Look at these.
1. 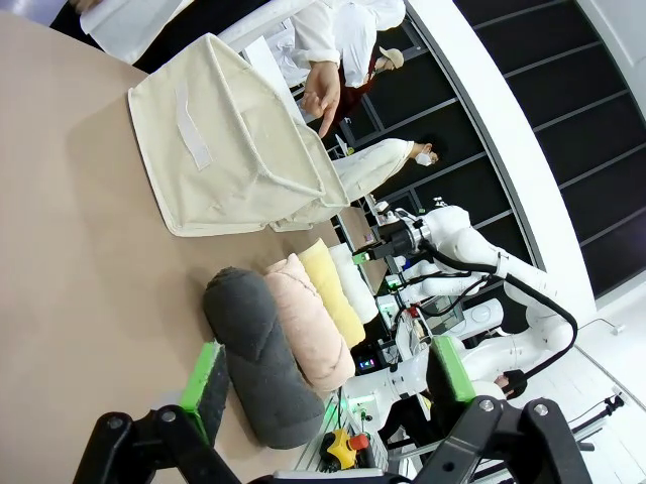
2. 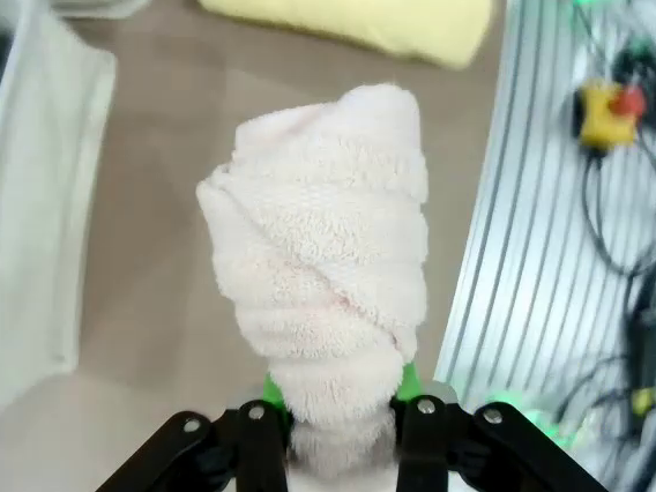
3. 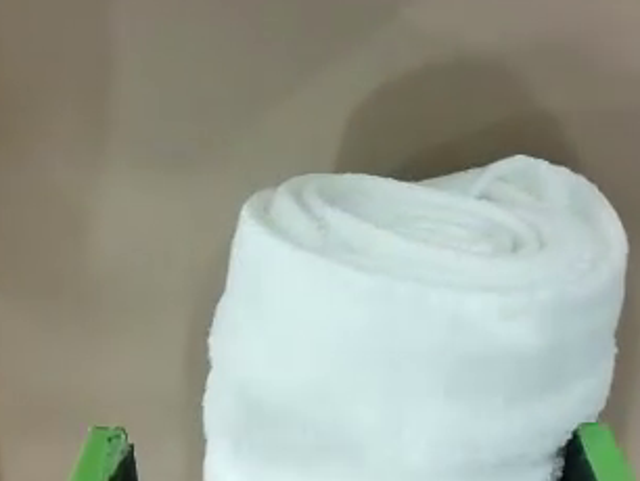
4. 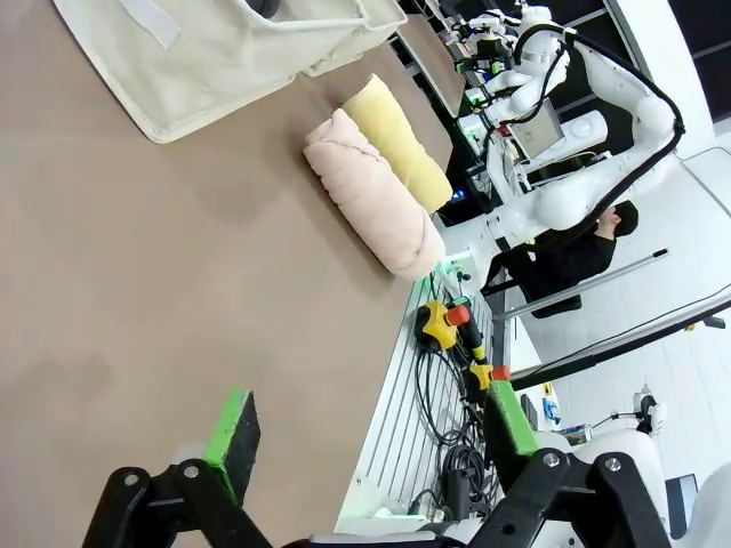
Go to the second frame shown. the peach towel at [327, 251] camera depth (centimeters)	10.2
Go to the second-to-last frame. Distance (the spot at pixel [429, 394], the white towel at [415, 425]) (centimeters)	0.6
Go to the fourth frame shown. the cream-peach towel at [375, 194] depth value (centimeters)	44.6
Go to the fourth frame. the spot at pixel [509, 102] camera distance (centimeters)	178.4
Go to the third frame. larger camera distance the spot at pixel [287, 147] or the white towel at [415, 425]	spot at pixel [287, 147]
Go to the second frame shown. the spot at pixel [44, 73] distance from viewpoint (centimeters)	20.4
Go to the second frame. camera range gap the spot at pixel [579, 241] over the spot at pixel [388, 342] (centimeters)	37.8
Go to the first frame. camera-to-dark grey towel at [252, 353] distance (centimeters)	36.1
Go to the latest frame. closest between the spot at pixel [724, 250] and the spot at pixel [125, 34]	spot at pixel [125, 34]
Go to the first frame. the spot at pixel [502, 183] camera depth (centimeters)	394.0
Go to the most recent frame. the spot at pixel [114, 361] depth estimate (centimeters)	21.3
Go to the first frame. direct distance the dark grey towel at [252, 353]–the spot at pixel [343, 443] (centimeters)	55.5
